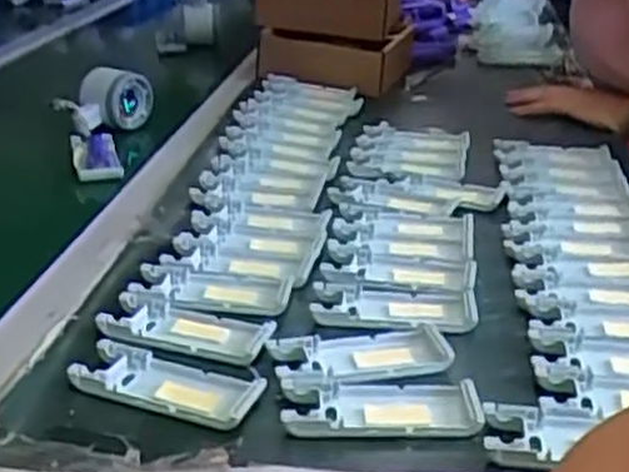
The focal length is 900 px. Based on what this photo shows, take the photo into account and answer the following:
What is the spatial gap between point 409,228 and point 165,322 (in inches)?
8.99

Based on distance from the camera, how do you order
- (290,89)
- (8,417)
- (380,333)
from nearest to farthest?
(8,417)
(380,333)
(290,89)

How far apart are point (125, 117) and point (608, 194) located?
47.8 centimetres

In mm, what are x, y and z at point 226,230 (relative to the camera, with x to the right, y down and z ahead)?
(-67, -4, 688)

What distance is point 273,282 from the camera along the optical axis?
621mm

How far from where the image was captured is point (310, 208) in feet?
2.41

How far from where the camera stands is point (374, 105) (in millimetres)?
976

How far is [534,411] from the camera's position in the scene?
478 mm

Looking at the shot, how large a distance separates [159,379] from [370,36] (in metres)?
0.66

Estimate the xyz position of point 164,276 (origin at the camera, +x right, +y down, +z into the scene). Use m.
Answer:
(-0.102, 0.027, 0.613)

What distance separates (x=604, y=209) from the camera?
73.5 centimetres

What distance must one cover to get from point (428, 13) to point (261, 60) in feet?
1.17

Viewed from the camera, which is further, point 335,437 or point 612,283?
point 612,283

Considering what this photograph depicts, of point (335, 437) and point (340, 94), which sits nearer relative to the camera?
point (335, 437)

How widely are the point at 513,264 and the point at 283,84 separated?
1.503 feet

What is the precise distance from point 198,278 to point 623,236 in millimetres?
324

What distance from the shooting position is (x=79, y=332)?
54.7 cm

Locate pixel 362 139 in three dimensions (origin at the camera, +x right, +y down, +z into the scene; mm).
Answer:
(46, -93, 873)

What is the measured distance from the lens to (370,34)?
1069 mm

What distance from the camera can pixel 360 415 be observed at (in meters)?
0.49

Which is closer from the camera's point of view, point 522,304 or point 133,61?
point 522,304

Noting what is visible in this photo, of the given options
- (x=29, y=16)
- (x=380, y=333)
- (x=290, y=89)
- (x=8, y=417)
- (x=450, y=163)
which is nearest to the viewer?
(x=8, y=417)

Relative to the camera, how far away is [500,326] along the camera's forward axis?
22.83 inches
